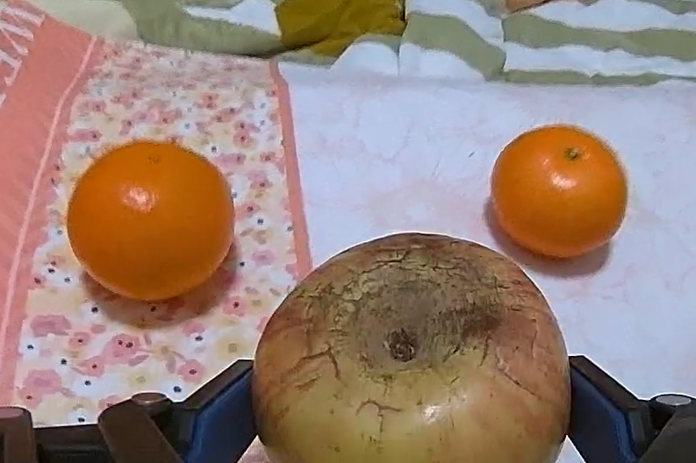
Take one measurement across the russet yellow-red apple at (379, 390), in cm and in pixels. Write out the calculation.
Actual span ≈ 6.4 cm
Edges: (254, 395), (569, 384)
Span in pixels = sqrt((569 - 254)^2 + (395 - 384)^2) = 315 px
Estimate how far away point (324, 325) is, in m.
0.13
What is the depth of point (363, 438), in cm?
11.4
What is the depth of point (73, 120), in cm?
28.1
